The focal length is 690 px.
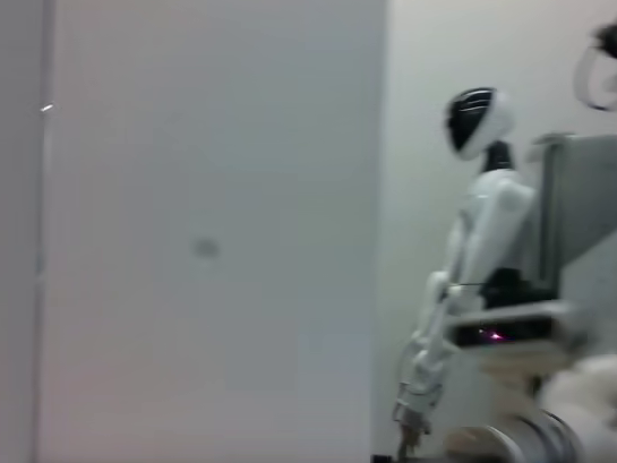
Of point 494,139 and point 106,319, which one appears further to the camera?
point 494,139

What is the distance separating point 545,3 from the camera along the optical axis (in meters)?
2.477

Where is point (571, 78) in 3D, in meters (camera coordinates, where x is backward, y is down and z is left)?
(-2.490, -0.542, -0.928)

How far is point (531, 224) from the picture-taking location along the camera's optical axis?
201.9cm

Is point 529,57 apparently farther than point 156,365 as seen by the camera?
Yes

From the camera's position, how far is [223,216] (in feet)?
2.696

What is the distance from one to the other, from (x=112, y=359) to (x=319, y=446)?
0.884ft

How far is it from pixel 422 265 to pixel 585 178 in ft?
2.518

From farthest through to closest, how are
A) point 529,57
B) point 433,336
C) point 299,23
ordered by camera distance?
1. point 529,57
2. point 433,336
3. point 299,23

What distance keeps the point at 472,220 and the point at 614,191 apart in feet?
1.239

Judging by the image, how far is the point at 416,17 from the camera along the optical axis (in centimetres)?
249.4

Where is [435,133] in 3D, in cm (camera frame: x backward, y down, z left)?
(-252.6, -35.9, -46.0)

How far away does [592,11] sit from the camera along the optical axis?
8.121 feet

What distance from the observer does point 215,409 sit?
32.44 inches

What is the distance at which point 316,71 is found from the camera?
31.76 inches

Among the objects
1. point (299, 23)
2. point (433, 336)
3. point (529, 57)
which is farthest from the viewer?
point (529, 57)

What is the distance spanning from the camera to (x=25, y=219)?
0.819 m

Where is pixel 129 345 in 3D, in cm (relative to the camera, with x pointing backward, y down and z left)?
(-83.1, 13.9, 21.6)

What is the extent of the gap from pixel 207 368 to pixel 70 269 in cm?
20.6

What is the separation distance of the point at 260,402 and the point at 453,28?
199.5 centimetres

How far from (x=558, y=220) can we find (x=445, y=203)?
63.5 centimetres

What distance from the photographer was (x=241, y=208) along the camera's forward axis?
2.690 feet
